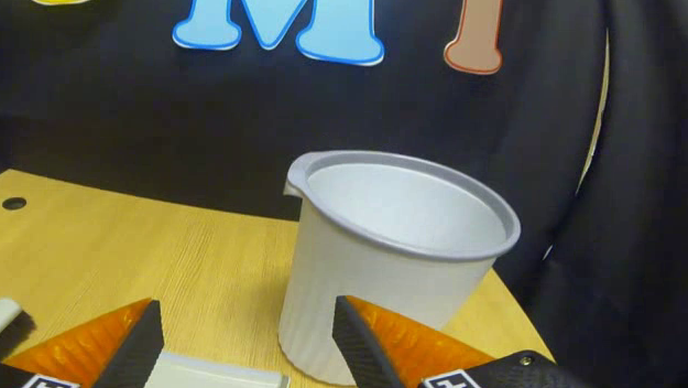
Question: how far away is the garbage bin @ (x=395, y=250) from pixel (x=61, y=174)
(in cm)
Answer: 70.7

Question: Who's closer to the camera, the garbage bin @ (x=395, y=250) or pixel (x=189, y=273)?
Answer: garbage bin @ (x=395, y=250)

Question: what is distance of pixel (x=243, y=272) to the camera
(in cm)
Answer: 49.5

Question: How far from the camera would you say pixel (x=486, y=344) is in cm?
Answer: 45.6

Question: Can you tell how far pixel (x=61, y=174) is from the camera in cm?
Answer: 56.5

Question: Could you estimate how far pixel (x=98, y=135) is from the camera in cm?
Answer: 54.5

